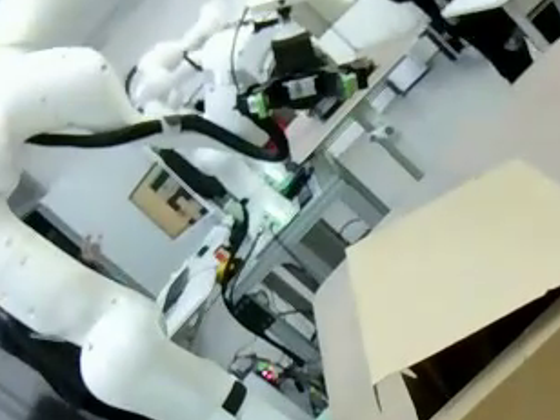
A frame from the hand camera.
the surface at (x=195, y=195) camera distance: 3.30 meters
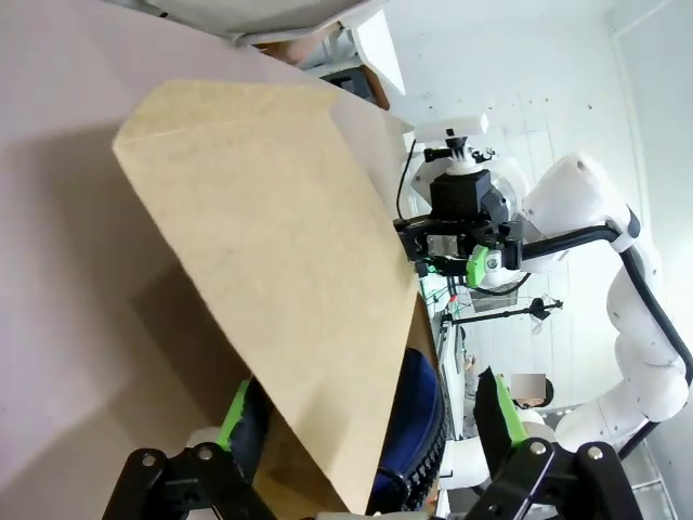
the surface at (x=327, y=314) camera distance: 0.19 meters
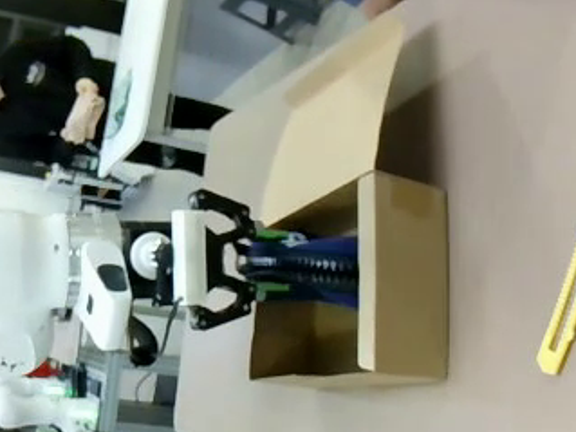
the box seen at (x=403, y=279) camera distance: 0.59 meters
